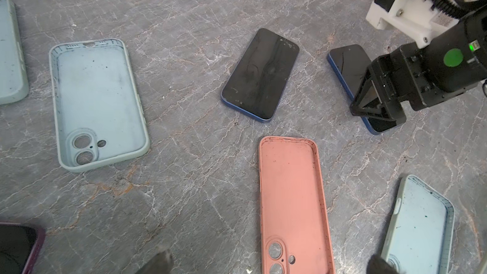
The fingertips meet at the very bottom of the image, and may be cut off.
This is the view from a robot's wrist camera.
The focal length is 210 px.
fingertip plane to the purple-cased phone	2.5 inches
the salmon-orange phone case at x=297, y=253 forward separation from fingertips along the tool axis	3.2 inches
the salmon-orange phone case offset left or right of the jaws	Right 1.2 inches
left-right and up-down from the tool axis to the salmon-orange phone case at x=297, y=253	Right 1.2 inches; down 4.0 inches
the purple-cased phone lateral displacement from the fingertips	Left 7.4 inches
